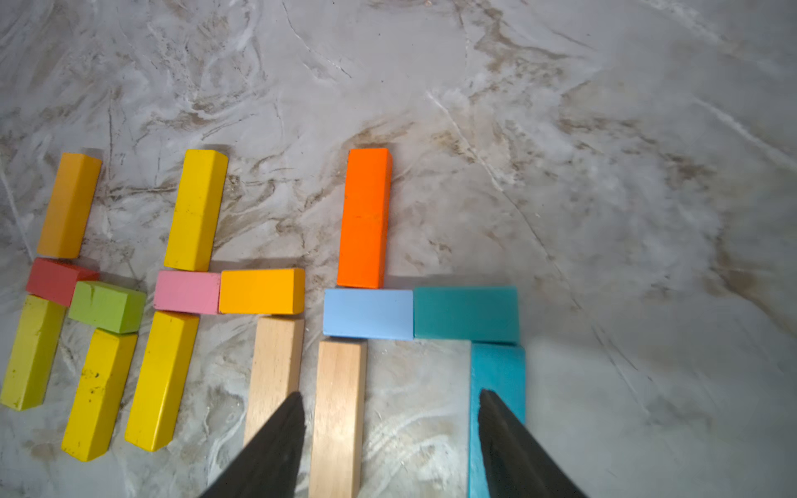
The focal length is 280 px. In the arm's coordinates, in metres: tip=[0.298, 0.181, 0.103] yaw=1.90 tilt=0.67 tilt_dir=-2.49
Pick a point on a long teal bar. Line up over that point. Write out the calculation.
Long teal bar: pixel (496, 371)
Spot straight below the gripper: (428, 355)
Gap right in the image: about 0.040 m
Gap up in the image: about -0.003 m
Image right, in the arm's axes = (cos(yaw), sin(yaw)) = (cos(1.90), sin(1.90)) = (-0.323, 0.946)
Image up, in the arm's axes = (-sin(yaw), cos(yaw)) = (-0.946, -0.323)
Move = gap right * image right + gap up * image up = 0.040 * (-0.323, 0.946) + (-0.003) * (-0.946, -0.323) = (-0.010, 0.039) m
Goal = tip + move = (0.298, 0.181) + (-0.010, 0.039) = (0.288, 0.220) m
Length of the move = sqrt((-0.010)^2 + 0.039^2) = 0.040 m
Lined up to begin with (within 0.02 m)? 0.040 >= 0.02, so no
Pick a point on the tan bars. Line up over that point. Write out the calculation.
Tan bars: pixel (340, 388)
Spot straight below the gripper: (428, 355)
Gap right in the image: about -0.053 m
Gap up in the image: about -0.018 m
Image right, in the arm's axes = (cos(yaw), sin(yaw)) = (cos(1.90), sin(1.90)) = (-0.323, 0.946)
Image up, in the arm's axes = (-sin(yaw), cos(yaw)) = (-0.946, -0.323)
Move = gap right * image right + gap up * image up = -0.053 * (-0.323, 0.946) + (-0.018) * (-0.946, -0.323) = (0.034, -0.044) m
Goal = tip + move = (0.298, 0.181) + (0.034, -0.044) = (0.332, 0.137) m
Length of the move = sqrt(0.034^2 + (-0.044)^2) = 0.056 m
Lined up to begin with (within 0.02 m)? 0.056 >= 0.02, so no
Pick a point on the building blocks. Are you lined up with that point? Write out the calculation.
Building blocks: pixel (365, 215)
Spot straight below the gripper: (428, 355)
Gap right in the image: about -0.038 m
Gap up in the image: about 0.085 m
Image right, in the arm's axes = (cos(yaw), sin(yaw)) = (cos(1.90), sin(1.90)) = (-0.323, 0.946)
Image up, in the arm's axes = (-sin(yaw), cos(yaw)) = (-0.946, -0.323)
Move = gap right * image right + gap up * image up = -0.038 * (-0.323, 0.946) + 0.085 * (-0.946, -0.323) = (-0.068, -0.063) m
Goal = tip + move = (0.298, 0.181) + (-0.068, -0.063) = (0.230, 0.118) m
Length of the move = sqrt((-0.068)^2 + (-0.063)^2) = 0.093 m
Lined up (within 0.02 m)? 0.093 >= 0.02, so no
